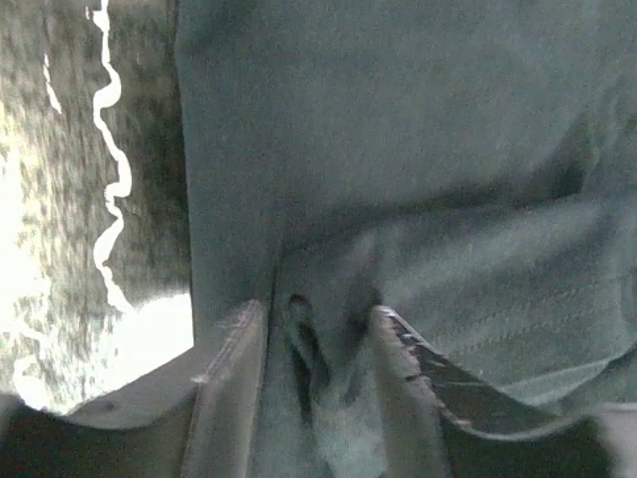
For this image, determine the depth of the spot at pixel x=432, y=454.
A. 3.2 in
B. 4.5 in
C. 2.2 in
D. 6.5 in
A
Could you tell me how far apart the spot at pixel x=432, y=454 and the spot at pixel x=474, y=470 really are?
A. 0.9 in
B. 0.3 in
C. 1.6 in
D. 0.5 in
A
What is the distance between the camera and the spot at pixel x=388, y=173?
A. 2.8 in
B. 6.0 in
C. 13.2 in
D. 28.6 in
B
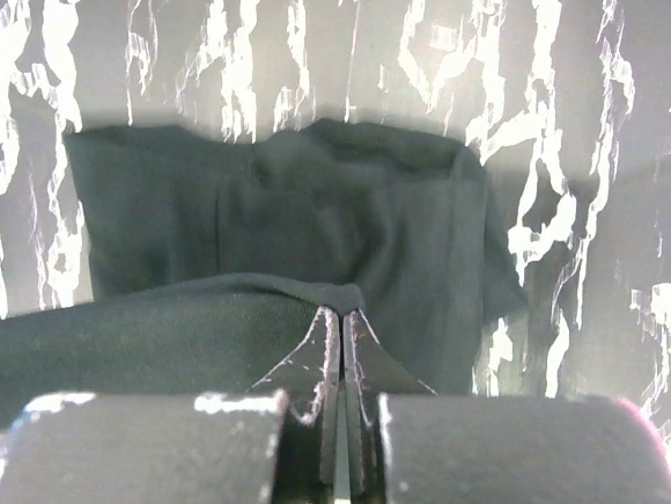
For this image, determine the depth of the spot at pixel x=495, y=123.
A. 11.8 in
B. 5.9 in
A
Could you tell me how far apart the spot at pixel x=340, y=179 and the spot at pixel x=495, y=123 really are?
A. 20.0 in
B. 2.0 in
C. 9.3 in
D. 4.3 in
D
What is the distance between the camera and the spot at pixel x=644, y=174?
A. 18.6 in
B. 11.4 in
B
